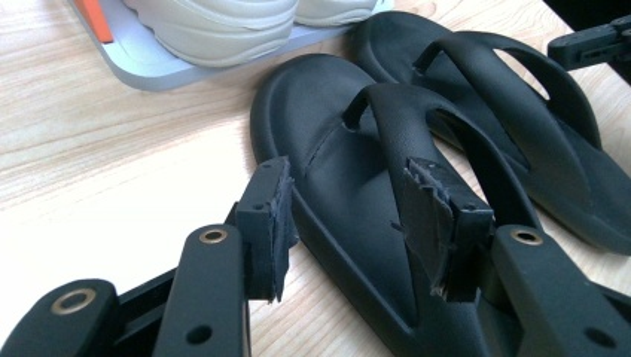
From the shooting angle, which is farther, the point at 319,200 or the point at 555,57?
the point at 555,57

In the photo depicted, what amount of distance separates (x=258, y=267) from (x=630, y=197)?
0.311 metres

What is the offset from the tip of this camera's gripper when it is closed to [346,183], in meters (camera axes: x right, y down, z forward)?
(0.007, 0.001, 0.073)

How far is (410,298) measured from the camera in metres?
0.155

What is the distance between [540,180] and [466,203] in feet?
0.638

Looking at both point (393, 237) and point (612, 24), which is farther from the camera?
point (612, 24)

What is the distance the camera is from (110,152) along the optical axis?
16.6cm

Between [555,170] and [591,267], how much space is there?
0.095 m

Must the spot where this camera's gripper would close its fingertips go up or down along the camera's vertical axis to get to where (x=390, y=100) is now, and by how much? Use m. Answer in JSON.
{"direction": "up", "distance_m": 0.043}

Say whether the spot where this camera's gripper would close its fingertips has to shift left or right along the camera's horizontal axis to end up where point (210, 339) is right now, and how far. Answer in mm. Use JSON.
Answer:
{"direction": "left", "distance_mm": 26}

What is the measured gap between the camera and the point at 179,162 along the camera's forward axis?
17.6 centimetres

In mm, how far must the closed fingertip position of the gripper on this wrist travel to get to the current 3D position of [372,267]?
66

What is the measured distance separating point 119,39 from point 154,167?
81 millimetres

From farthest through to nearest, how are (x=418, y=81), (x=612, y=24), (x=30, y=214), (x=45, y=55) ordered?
(x=612, y=24) → (x=418, y=81) → (x=45, y=55) → (x=30, y=214)

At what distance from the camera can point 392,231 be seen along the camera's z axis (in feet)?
0.582

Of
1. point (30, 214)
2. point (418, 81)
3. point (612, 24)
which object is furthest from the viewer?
point (612, 24)

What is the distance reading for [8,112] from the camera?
0.158 m

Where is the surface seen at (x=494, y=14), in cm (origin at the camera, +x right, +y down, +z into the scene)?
(21.0, -19.3, 37.6)

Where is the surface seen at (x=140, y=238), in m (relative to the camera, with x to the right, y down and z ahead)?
(-0.084, 0.029, 0.154)

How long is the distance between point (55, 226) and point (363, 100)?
0.543 feet

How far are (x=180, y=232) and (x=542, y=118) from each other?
226 mm

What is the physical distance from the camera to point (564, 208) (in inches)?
9.20

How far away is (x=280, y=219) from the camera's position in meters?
0.086

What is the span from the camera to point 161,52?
0.190m

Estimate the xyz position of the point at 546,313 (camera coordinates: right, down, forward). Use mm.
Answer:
(38, 22, 52)

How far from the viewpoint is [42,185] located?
150mm
